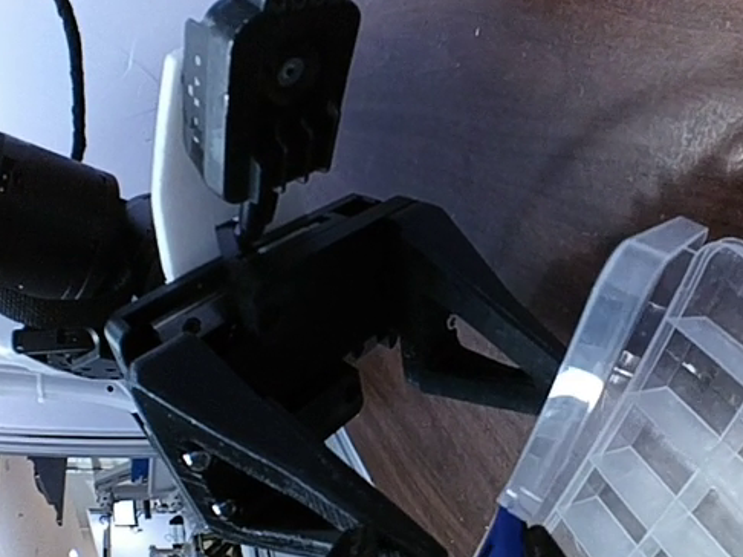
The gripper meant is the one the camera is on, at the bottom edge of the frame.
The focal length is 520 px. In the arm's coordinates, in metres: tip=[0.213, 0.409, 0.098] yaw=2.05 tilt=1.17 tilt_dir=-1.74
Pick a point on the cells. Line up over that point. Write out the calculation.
Cells: pixel (734, 413)
Spot straight below the gripper: (444, 550)
Error right in the picture ≈ 0.014 m
Error up in the picture ≈ 0.020 m
Picture right, in the arm's axes = (cos(yaw), sin(yaw)) = (cos(2.05), sin(2.05)) = (-0.461, 0.887)
Picture up, in the arm's axes = (-sin(yaw), cos(yaw)) = (-0.887, -0.461)
Move = error right * picture right + error up * picture up = 0.014 * (-0.461, 0.887) + 0.020 * (-0.887, -0.461) = (-0.024, 0.003) m
Target = tip + move = (0.213, 0.409) + (-0.024, 0.003) = (0.189, 0.412) m
Distance to move = sqrt((-0.024)^2 + 0.003^2) = 0.024 m
Lined up already (within 0.02 m)? 0.024 >= 0.02, so no
